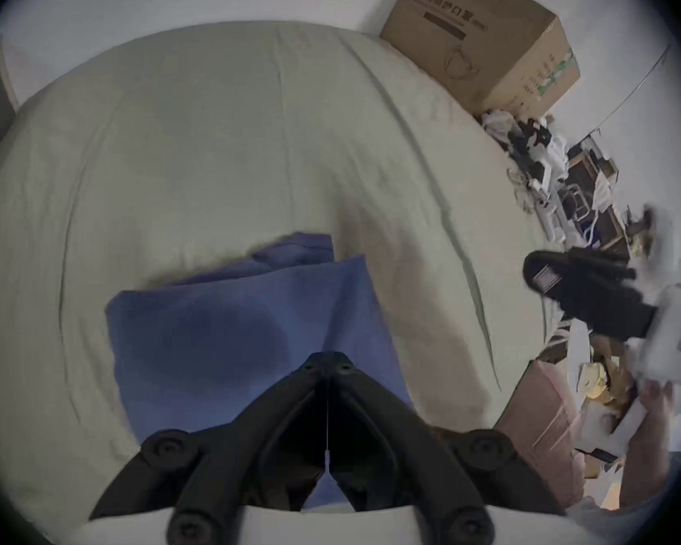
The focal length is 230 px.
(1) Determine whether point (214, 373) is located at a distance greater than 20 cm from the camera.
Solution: no
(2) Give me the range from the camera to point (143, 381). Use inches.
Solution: 4.6 in
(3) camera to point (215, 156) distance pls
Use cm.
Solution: 20.2 cm
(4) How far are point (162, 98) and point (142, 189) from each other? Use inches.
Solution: 7.3 in
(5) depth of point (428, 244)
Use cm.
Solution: 25.5 cm
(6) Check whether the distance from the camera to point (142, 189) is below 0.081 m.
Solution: no
